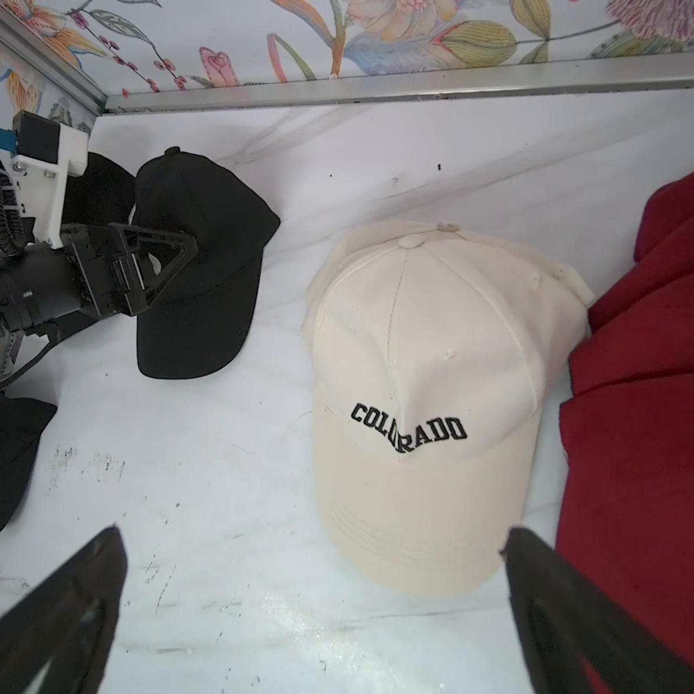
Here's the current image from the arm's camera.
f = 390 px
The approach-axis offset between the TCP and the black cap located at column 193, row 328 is 29.9 centimeters.
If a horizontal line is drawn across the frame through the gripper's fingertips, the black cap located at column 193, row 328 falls above it.
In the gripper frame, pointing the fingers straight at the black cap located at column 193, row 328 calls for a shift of 12.7 centimeters to the left and 8.9 centimeters down.
